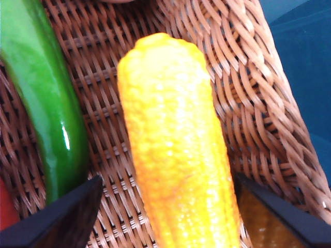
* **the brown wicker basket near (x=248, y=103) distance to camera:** 11 cm
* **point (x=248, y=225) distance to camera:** 11 cm
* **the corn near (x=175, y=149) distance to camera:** 10 cm
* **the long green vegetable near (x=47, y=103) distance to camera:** 11 cm
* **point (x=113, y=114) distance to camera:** 14 cm
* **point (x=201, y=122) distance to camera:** 10 cm
